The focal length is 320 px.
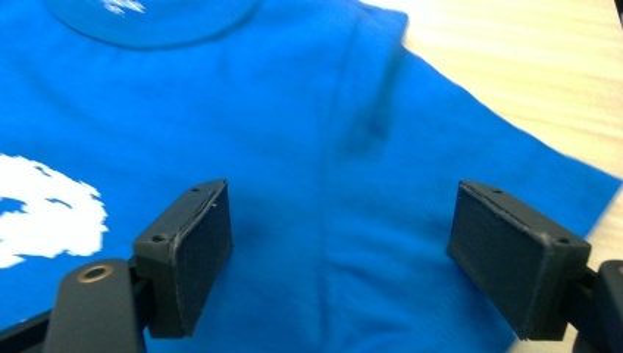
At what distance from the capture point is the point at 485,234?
0.254ft

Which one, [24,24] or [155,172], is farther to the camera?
[24,24]

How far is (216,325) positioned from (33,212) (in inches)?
2.73

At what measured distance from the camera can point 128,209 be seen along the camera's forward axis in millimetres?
97

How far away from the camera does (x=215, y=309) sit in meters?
0.086

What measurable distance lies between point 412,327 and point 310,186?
48mm

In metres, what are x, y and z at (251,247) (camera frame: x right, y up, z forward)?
(-0.017, -0.021, 0.092)

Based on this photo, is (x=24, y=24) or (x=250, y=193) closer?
(x=250, y=193)

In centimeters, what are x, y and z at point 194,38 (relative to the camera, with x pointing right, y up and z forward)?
(-5.6, 6.6, 15.2)

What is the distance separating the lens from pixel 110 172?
10.2 centimetres

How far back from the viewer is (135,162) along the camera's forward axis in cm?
10.5

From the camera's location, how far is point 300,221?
9.5 cm

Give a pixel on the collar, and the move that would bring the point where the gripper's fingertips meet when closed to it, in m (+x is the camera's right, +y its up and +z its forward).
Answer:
(146,18), offset (-0.092, 0.086, 0.047)

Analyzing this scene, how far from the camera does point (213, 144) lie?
4.35 inches

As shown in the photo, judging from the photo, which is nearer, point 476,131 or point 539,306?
point 539,306

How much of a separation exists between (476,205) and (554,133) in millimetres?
78

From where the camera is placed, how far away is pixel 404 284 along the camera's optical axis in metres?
0.087

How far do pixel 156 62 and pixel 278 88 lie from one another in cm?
6.2
